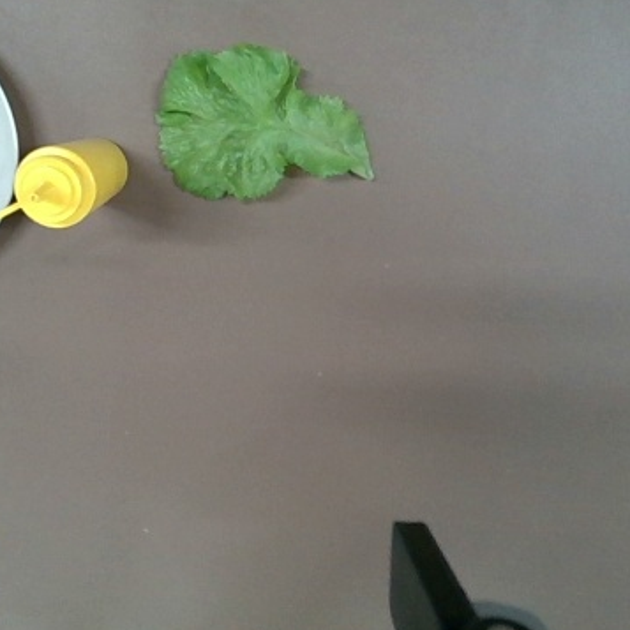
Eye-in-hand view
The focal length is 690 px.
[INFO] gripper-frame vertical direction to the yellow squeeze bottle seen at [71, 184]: up
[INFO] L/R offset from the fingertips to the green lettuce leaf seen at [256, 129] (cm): 2.5 right
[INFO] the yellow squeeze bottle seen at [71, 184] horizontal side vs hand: left
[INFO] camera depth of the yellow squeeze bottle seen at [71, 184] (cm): 38.8
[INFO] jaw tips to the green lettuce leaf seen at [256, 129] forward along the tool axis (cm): 36.6
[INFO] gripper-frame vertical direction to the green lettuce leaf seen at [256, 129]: up
